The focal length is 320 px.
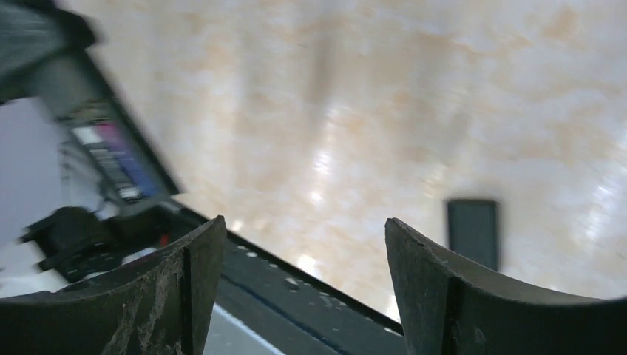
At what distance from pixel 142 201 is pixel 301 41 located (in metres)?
0.212

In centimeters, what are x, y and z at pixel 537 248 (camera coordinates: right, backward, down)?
(16.9, -23.9, 5.2)

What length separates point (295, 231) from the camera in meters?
0.362

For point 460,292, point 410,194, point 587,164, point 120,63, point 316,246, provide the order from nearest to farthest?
point 460,292 < point 587,164 < point 410,194 < point 316,246 < point 120,63

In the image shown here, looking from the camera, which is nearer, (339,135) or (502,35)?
(502,35)

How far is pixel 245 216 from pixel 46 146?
0.488 metres

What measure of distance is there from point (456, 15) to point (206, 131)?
0.984 ft

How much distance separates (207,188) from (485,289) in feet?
1.310

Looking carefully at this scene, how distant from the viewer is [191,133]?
0.419m

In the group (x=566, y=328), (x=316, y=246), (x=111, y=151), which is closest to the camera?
(x=566, y=328)

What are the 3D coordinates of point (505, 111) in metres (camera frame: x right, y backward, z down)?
(0.140, -0.231, -0.050)

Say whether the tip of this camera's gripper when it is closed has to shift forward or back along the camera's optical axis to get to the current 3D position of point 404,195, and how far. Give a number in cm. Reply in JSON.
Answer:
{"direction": "forward", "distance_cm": 13.7}

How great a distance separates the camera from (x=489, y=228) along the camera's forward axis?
24.9cm

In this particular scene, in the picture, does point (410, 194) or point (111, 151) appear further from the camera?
point (410, 194)

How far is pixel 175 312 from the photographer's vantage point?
0.092m

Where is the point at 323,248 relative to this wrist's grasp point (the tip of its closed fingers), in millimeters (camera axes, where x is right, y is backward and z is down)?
(15, -198, 54)

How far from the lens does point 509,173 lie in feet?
0.783

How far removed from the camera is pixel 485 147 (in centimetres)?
24.3

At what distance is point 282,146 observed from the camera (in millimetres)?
345

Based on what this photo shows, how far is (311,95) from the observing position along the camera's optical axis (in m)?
0.312

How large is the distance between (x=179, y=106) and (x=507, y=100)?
0.373 metres

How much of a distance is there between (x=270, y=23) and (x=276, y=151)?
0.129 metres

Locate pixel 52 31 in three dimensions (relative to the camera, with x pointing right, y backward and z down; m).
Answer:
(-0.112, -0.135, -0.063)

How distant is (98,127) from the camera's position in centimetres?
15.8

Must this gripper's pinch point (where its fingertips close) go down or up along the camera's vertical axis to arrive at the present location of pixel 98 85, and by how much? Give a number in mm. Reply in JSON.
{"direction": "up", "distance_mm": 65}

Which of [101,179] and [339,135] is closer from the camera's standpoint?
[101,179]

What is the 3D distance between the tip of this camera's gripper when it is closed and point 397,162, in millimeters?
158
